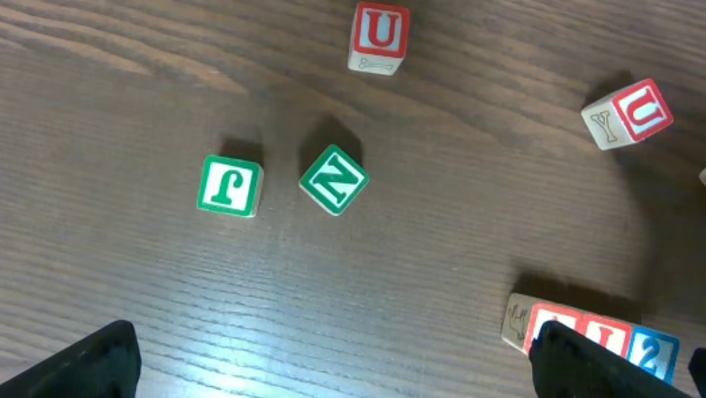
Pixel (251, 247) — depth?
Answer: 26.5 centimeters
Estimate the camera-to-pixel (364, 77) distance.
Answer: 27.6 centimeters
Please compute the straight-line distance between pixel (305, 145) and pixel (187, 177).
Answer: 7.4 centimeters
